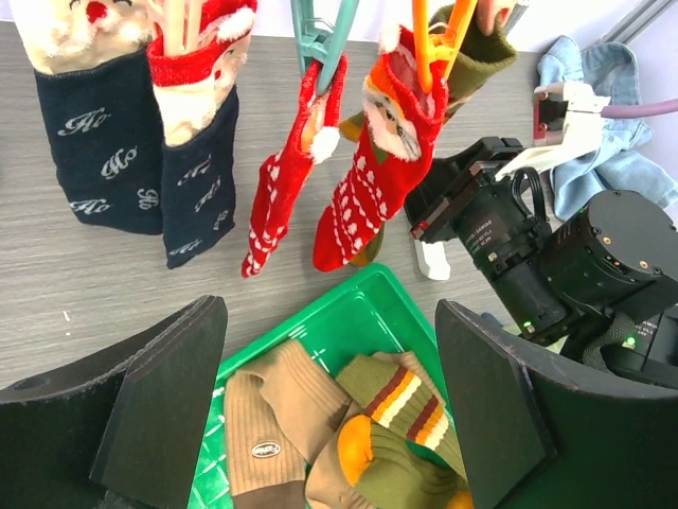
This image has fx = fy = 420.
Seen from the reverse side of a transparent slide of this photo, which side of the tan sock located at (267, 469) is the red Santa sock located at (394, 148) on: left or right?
left
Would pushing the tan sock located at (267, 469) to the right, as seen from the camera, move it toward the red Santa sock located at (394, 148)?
yes
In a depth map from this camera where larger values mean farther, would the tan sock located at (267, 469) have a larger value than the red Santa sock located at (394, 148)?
yes
